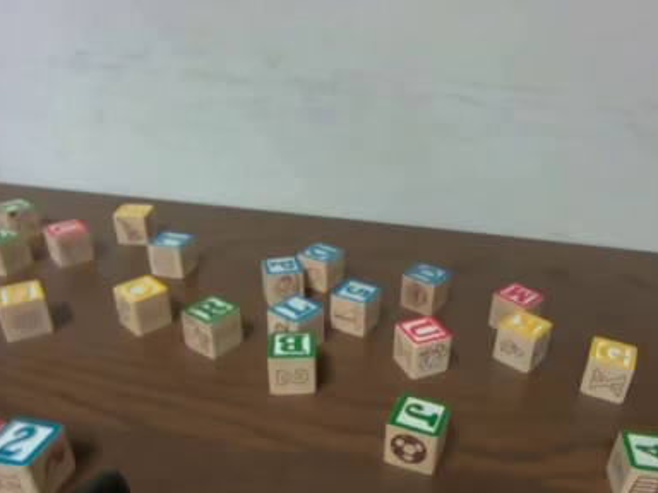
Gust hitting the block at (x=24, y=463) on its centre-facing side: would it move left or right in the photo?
Left
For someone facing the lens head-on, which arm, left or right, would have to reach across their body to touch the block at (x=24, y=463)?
Left
